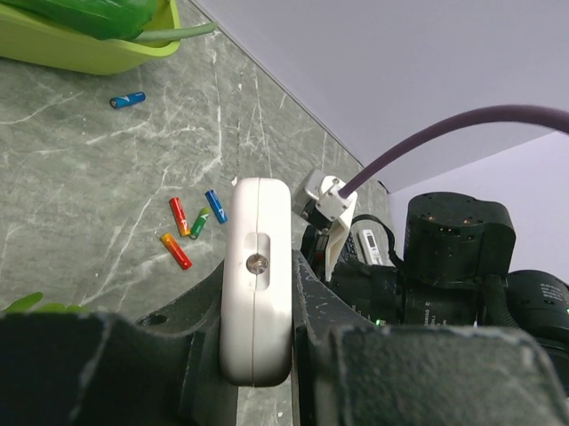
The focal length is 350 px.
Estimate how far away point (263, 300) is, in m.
0.079
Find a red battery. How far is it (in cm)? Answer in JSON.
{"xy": [174, 203], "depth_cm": 37.8}
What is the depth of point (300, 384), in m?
0.059
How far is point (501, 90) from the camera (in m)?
0.744
